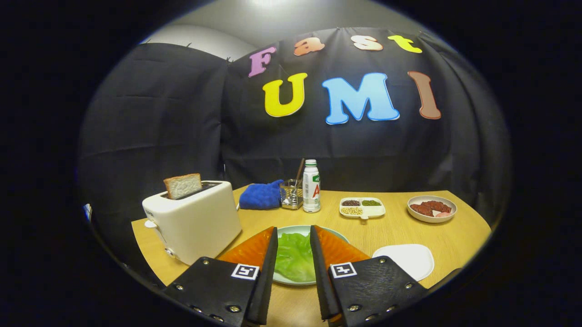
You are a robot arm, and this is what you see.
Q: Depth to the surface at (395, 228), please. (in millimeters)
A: 317 millimeters
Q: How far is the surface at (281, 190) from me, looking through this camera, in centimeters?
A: 55.4 centimeters
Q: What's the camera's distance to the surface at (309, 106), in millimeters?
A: 725 millimeters
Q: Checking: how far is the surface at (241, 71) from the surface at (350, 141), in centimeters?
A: 110.0 centimeters
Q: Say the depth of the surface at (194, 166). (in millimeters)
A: 908 millimeters
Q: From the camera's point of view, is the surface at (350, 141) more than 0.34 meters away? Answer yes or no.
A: Yes
